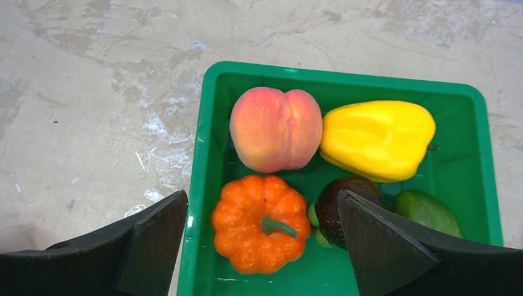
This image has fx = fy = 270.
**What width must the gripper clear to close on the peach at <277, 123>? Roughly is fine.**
Just about 7 cm.

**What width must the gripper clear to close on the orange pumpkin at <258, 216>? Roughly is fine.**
Just about 7 cm.

